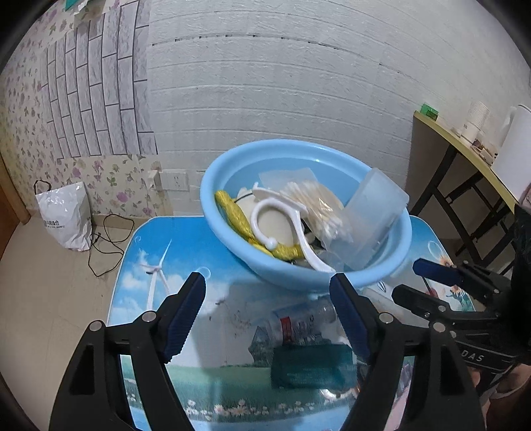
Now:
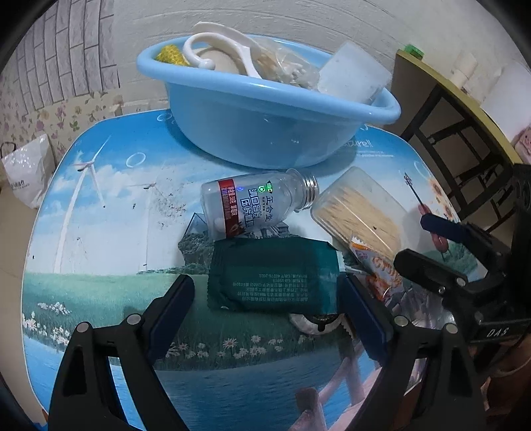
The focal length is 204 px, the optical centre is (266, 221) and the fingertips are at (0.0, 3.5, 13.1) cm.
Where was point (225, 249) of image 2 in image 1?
[281, 352]
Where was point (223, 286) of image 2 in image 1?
[280, 375]
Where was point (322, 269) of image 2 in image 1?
[341, 363]
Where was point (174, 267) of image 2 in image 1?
[247, 363]
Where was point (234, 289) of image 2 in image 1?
[288, 377]
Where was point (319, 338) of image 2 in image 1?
[337, 401]
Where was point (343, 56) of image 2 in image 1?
[371, 189]
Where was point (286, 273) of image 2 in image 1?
[319, 367]
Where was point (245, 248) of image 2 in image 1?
[293, 352]
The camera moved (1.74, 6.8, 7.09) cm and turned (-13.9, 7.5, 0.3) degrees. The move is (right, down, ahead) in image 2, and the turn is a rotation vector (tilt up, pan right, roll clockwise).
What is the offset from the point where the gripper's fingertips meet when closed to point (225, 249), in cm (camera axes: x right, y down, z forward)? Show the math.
In image 1: (281, 352)
Lens distortion: too large to triangulate
Depth by eye ≈ 12.9 cm
Right of the camera = (x - centre x) * depth / focal length = (225 - 266) * 12.9 / 204 = -2.6 cm
Down from the camera = (y - centre y) * depth / focal length = (249 - 221) * 12.9 / 204 = 1.8 cm
From the fingertips = (right, down, depth) - fingertips = (-2.6, 1.8, 12.9) - (0.0, 3.5, 13.1) = (-2.6, -1.7, -0.2) cm
Between the fingers? maybe
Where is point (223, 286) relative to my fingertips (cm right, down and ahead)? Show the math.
In image 1: (280, 375)
Lens distortion: too large to triangulate
Depth by eye ≈ 11.3 cm
Right of the camera ≈ -2.5 cm
Down from the camera ≈ 3.8 cm
From the fingertips = (right, down, depth) - fingertips = (-2.5, 3.8, 11.3) - (0.0, 3.5, 13.1) = (-2.5, 0.3, -1.8) cm
Between the fingers? maybe
